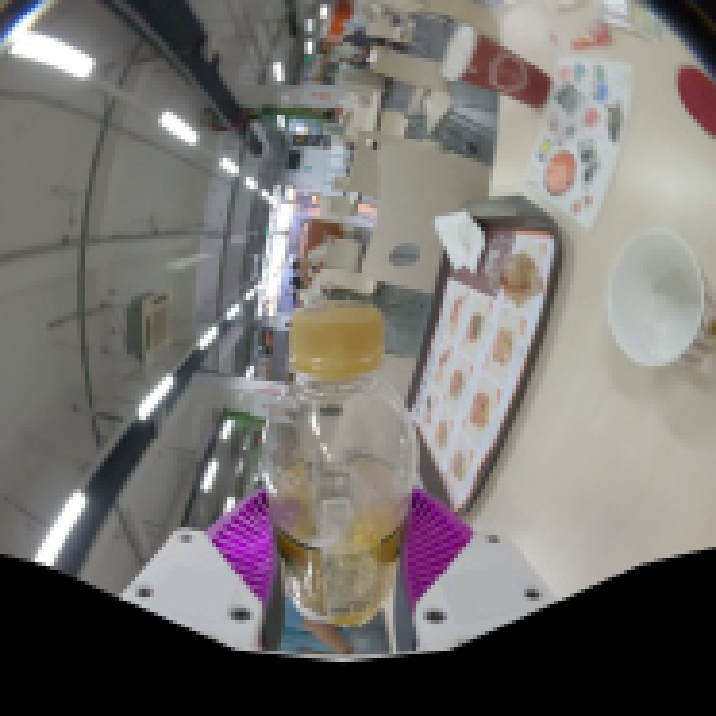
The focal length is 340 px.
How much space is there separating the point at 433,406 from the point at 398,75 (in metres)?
1.675

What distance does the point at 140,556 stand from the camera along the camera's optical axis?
11.706 feet

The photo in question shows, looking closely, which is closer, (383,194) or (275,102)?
(383,194)

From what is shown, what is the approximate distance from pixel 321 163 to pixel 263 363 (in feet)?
15.439

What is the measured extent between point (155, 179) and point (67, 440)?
366.7 cm

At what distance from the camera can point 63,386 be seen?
2.484m

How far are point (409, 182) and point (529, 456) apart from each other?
0.625 m

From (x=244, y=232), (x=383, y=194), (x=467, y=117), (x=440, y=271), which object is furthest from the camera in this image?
(x=244, y=232)

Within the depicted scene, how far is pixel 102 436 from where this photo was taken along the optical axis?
3221 mm

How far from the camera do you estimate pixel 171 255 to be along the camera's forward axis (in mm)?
4666

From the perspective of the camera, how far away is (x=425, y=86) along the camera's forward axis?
1.262 metres

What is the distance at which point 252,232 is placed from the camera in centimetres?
691.3

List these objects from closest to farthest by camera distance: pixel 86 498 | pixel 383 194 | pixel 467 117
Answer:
pixel 383 194, pixel 467 117, pixel 86 498

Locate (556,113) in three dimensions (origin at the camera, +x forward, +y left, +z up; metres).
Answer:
(0.254, -0.237, 0.284)

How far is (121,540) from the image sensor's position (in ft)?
10.154

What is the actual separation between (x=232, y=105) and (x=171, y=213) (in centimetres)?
247.4

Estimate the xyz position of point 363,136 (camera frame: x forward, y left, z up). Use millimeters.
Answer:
(1396, -39, 1088)

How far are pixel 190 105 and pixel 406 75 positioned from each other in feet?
15.971

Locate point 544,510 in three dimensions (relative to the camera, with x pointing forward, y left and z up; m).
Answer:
(0.258, -0.178, -0.144)

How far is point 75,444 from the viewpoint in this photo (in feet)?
8.700

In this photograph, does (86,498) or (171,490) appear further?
(171,490)

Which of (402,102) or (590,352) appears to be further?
(402,102)

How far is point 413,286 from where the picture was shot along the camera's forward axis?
2.360 feet
